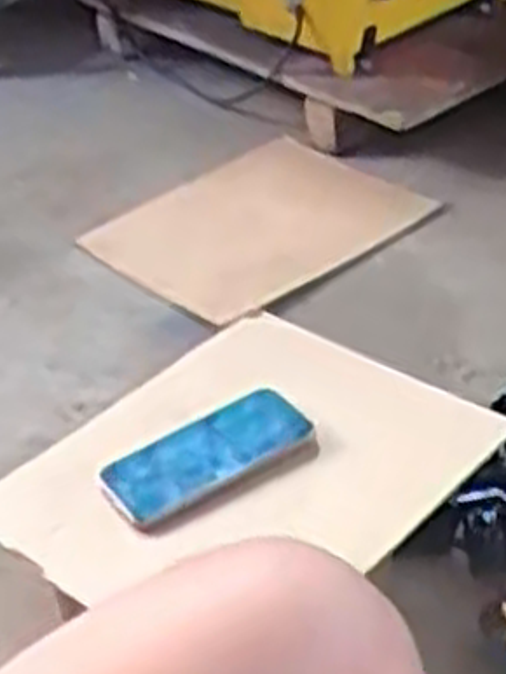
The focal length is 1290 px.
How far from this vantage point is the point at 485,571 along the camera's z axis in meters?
0.96

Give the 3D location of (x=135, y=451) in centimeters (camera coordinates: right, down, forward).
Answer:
(-8.4, 8.1, 92.7)

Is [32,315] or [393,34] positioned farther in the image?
[393,34]

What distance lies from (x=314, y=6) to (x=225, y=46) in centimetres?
21.9

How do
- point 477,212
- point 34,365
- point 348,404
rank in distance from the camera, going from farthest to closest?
point 477,212
point 34,365
point 348,404

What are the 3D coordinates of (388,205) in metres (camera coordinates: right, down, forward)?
(0.150, -0.147, 1.424)

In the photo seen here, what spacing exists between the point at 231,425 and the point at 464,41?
0.74m

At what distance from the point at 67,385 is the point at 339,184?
41.9cm

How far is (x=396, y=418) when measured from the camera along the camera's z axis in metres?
0.93

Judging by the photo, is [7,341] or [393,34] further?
[393,34]

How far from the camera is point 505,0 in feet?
5.32

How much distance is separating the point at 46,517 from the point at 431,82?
0.78 metres

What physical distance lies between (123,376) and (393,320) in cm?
28.5

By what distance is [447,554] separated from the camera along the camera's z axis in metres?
0.97

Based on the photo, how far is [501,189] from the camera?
141.7 centimetres

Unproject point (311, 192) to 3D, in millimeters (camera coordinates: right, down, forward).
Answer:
(65, -160, 1421)

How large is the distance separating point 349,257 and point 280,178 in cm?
18.0

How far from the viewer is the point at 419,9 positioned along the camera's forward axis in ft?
5.00

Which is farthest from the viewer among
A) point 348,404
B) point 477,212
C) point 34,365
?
point 477,212

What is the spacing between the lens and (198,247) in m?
1.33

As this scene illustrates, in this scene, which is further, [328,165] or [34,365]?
[328,165]

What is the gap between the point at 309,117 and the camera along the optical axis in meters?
1.52

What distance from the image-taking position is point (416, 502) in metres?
0.89
